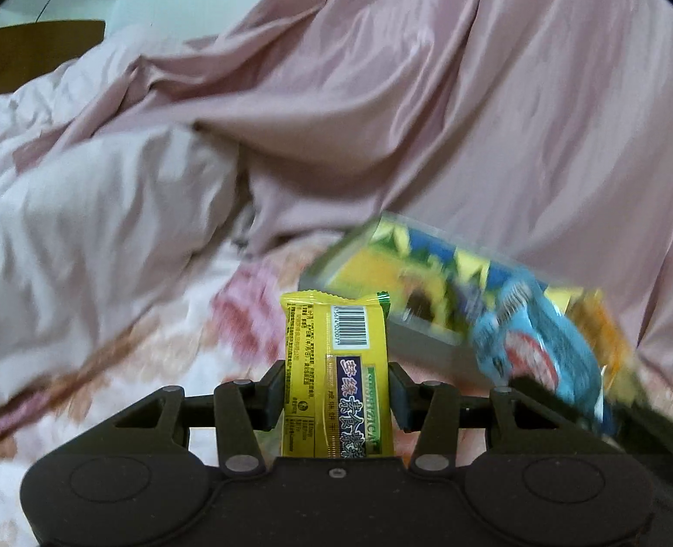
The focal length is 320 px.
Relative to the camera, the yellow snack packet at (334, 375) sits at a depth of 0.134 metres.
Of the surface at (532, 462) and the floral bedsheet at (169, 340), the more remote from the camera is the floral bedsheet at (169, 340).
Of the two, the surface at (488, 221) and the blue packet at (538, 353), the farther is the surface at (488, 221).
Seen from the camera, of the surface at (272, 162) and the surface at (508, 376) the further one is the surface at (272, 162).
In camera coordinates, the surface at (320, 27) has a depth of 0.371 metres.
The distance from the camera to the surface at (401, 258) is 0.408 metres.
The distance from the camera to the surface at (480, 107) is 0.453 metres.
